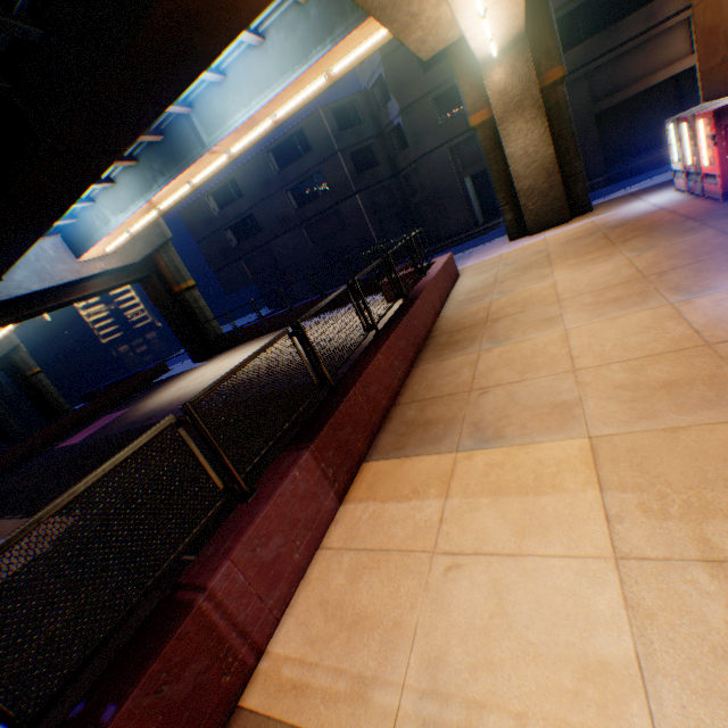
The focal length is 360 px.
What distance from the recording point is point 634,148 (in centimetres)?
2300

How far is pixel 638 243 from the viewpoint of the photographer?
28.2 feet

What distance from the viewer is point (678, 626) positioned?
7.63 ft

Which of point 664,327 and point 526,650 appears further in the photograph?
point 664,327

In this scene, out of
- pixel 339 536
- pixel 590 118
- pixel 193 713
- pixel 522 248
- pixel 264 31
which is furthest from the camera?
pixel 590 118

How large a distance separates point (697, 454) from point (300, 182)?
30.1 metres

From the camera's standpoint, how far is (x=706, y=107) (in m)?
9.00

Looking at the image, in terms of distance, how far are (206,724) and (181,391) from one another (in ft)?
55.3

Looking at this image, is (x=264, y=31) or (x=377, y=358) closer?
(x=377, y=358)

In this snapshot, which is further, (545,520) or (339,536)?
(339,536)

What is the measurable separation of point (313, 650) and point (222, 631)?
81cm

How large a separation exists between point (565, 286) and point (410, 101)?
837 inches

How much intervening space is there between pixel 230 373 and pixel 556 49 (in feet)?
49.7

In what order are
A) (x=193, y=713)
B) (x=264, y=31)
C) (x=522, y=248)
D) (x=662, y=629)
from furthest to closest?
(x=522, y=248)
(x=264, y=31)
(x=193, y=713)
(x=662, y=629)

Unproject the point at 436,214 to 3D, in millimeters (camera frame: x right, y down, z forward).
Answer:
(5184, -10736, 26125)

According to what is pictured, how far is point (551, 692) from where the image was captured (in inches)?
91.0

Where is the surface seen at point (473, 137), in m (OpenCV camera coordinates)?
(7.05, -14.57, 23.38)

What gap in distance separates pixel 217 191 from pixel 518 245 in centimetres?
2772

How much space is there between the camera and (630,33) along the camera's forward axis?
18516 millimetres

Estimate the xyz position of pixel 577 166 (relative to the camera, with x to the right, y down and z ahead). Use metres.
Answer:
(7.75, -7.18, 13.23)

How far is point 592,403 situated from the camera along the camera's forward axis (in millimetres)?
4488

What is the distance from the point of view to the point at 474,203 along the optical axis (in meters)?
26.2

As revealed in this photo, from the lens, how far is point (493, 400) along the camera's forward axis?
5.46 meters
